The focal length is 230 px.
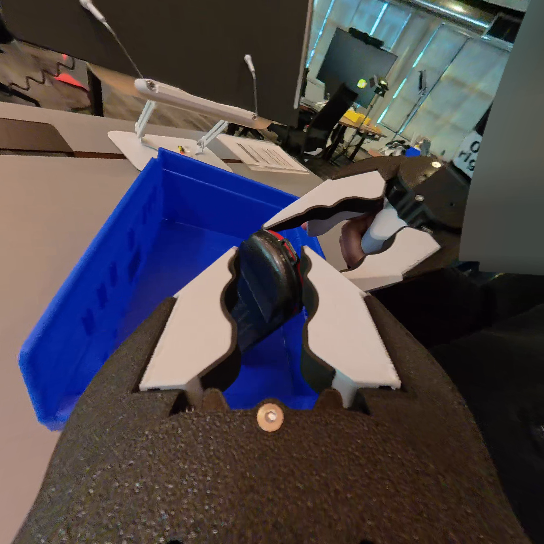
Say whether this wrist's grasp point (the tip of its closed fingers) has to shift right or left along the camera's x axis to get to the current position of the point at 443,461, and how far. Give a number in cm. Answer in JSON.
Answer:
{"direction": "right", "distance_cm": 3.6}

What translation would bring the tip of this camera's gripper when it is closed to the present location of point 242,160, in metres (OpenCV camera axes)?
(-0.086, -0.308, 0.505)

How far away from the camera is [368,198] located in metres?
0.168

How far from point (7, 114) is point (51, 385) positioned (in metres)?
0.523

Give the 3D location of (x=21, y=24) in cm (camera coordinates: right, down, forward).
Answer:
(-27.1, -26.8, 24.7)

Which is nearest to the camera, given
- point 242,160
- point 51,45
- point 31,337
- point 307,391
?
point 31,337

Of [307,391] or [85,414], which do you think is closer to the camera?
[85,414]

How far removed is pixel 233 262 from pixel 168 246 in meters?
0.241

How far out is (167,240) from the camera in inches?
12.88

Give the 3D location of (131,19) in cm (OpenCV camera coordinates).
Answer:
(-18.4, -33.1, 29.9)

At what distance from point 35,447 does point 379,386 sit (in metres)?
0.227

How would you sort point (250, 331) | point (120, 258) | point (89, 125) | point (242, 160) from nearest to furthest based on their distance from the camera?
point (250, 331) < point (120, 258) < point (89, 125) < point (242, 160)

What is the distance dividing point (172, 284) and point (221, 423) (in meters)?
0.256

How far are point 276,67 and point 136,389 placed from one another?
0.592 metres

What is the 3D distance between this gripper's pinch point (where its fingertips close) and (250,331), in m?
0.064

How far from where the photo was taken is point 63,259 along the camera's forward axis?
25.1cm

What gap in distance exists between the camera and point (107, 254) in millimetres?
176

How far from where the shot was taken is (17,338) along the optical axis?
0.621 ft

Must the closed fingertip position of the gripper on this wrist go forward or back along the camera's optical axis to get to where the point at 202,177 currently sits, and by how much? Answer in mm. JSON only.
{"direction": "forward", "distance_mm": 171}

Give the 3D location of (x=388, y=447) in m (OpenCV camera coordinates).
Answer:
(0.024, 0.036, 0.047)

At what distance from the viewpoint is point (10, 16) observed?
0.790ft

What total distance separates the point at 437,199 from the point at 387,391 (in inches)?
6.42

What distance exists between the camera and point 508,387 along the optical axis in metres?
0.165

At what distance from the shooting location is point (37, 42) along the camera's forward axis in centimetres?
25.8

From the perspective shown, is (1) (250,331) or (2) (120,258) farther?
(2) (120,258)

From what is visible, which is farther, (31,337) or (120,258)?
(120,258)

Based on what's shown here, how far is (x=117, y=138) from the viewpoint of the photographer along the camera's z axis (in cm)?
45.7
